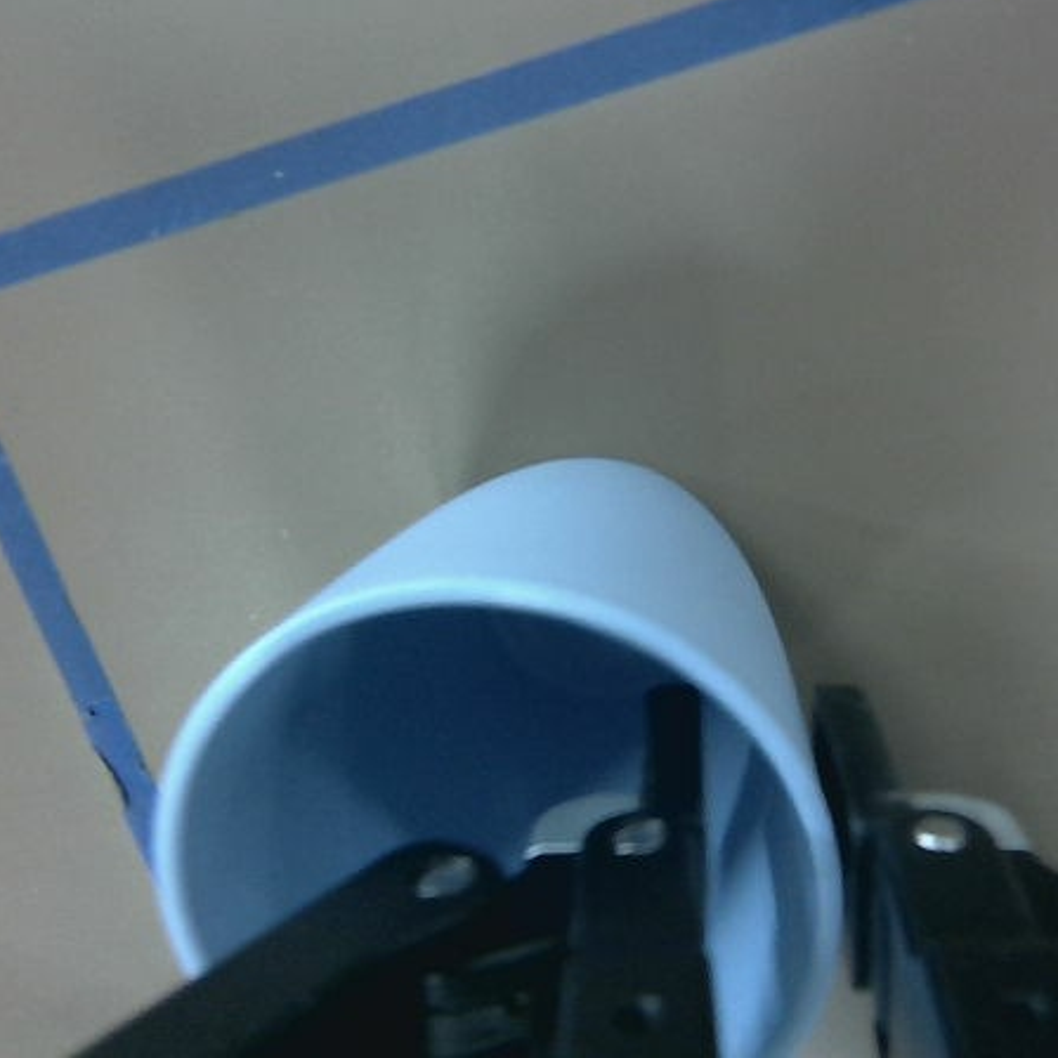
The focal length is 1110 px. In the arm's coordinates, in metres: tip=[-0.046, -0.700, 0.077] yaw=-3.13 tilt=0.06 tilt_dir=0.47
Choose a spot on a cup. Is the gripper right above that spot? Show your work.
Cup: at (593, 560)
Spot straight below the gripper: (760, 755)
Error right in the picture ≈ -0.021 m
Error up in the picture ≈ 0.035 m
Picture right, in the arm's axes = (cos(yaw), sin(yaw)) = (cos(-3.13), sin(-3.13)) = (-1.000, -0.012)
Picture up, in the arm's axes = (-sin(yaw), cos(yaw)) = (0.012, -1.000)
Move = error right × picture right + error up × picture up = -0.021 × (-1.000, -0.012) + 0.035 × (0.012, -1.000) = (0.021, -0.035) m
Goal = tip + move = (-0.046, -0.700) + (0.021, -0.035) = (-0.025, -0.735) m
Length of the move = √(0.021² + (-0.035)²) = 0.041 m
Lined up (within 0.02 m)? 0.041 ≥ 0.02, so no
